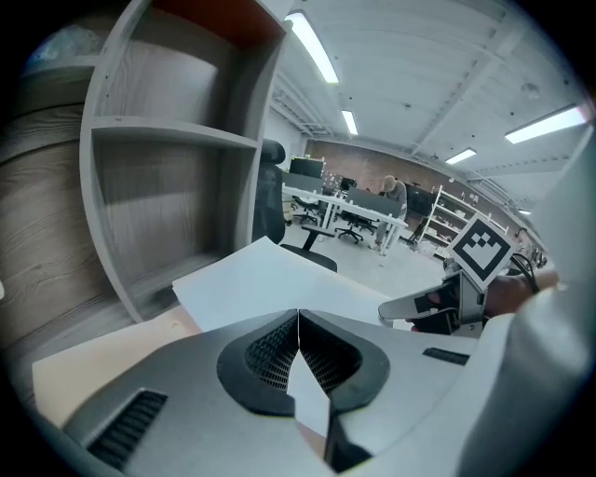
The distance between the lens and pixel [318, 187] is 7.4 feet.
Relative to the camera, the sheet at [269, 279] sits at a depth of 0.8 feet.
Pixel [374, 250] appears at a camera distance of 8.7 feet.
Between pixel [416, 195] and pixel [292, 175], the one that lies farther from the camera is pixel [416, 195].
Out of pixel [400, 160] and pixel [288, 297], closest to the camera is pixel [288, 297].
